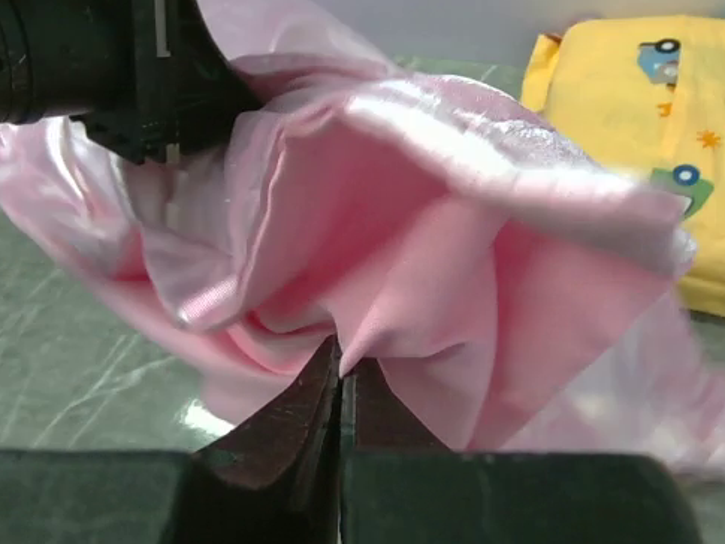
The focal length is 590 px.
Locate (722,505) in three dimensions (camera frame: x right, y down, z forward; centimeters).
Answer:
(25.5, 16.5, 40.7)

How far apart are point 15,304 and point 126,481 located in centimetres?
67.4

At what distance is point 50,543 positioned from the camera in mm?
31

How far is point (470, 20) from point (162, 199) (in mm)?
453

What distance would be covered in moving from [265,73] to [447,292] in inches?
8.63

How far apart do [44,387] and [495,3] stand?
580 mm

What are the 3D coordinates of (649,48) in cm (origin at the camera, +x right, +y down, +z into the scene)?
(24.5, -19.1, 49.7)

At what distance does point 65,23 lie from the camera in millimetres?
225

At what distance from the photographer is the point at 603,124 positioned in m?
0.476

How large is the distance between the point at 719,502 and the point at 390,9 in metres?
0.553

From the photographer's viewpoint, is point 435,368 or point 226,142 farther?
point 226,142

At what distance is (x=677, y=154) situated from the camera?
1.460 ft

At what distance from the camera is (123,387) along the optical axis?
0.539m

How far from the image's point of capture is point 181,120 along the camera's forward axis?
288 millimetres

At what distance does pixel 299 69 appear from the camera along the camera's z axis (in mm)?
316

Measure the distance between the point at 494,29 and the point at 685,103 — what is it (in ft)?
0.759

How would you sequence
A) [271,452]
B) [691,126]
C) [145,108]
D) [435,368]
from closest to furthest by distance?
[271,452] < [435,368] < [145,108] < [691,126]

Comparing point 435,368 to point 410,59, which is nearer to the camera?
point 435,368

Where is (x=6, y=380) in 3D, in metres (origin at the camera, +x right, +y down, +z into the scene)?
(-0.345, 0.105, 0.566)

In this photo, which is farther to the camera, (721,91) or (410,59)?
(410,59)

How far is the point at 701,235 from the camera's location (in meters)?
0.427

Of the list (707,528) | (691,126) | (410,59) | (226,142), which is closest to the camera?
(226,142)

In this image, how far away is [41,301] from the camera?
1.989ft
